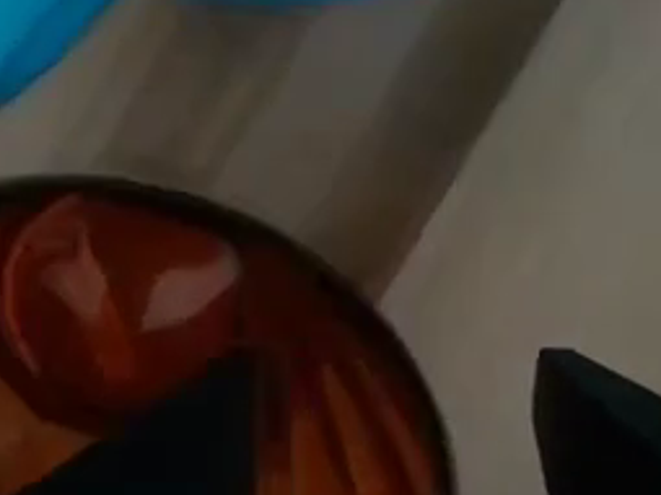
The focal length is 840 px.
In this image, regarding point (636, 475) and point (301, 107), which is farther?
point (301, 107)

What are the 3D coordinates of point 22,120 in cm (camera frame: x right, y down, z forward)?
(-6.8, -2.8, 18.5)

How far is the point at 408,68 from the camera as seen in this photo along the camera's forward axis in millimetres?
197

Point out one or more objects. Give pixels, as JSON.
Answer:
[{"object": "amber cup", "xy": [63, 423]}]

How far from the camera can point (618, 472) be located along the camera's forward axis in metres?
0.083

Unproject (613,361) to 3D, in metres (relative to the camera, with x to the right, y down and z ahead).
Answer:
(0.062, 0.025, 0.182)

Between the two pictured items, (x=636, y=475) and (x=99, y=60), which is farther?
(x=99, y=60)

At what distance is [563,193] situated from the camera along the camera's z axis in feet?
0.559

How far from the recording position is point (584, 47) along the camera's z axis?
0.537 feet

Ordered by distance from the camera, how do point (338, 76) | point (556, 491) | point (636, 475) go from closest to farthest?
point (636, 475) → point (556, 491) → point (338, 76)

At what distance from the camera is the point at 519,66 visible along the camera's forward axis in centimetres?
16.4

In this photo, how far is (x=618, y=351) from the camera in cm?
18.2

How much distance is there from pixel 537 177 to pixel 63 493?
0.409 feet

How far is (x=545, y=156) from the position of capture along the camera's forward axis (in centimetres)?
16.8

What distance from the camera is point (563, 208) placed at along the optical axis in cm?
17.1

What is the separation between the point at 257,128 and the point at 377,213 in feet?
0.116

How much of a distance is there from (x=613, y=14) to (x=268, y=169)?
82 millimetres

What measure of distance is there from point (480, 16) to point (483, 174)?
0.166 feet
